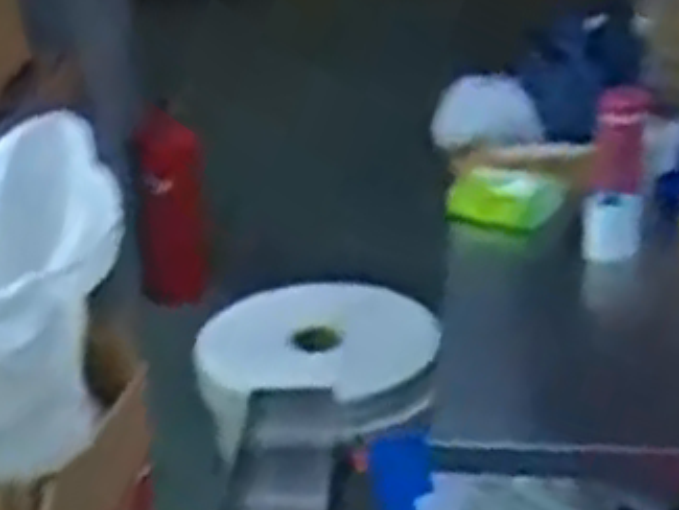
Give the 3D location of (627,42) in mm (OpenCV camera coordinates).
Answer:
(465, -342, 2235)

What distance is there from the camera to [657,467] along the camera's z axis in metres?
1.436

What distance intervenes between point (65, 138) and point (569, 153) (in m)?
0.699

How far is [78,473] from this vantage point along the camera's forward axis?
4.859ft

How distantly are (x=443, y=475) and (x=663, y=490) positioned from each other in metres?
0.256

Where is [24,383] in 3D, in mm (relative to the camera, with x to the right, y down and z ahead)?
(-328, 133, 1371)

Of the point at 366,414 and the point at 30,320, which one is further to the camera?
the point at 366,414

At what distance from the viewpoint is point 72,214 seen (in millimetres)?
1562

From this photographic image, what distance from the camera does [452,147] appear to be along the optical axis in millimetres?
2119

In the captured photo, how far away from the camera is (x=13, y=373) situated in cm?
135.8

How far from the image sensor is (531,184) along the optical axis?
5.787 feet

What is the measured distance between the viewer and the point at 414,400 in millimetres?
1954

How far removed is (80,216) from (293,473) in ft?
1.374

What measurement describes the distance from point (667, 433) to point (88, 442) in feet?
3.439

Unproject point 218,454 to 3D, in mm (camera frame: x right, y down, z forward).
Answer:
(-199, 328, 2180)

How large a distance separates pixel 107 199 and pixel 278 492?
16.55 inches

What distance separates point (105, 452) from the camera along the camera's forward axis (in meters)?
1.533

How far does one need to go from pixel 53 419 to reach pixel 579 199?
0.863m

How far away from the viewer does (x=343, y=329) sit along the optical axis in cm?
217.4

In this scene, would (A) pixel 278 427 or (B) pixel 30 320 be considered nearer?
(B) pixel 30 320
